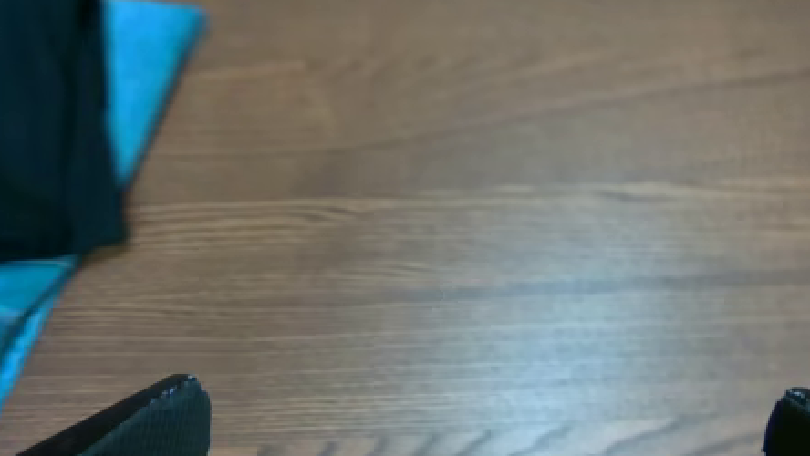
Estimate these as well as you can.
> Check the distance from my fingertips to the black fabric seen at (13, 199).
Distance is 37.9 cm.
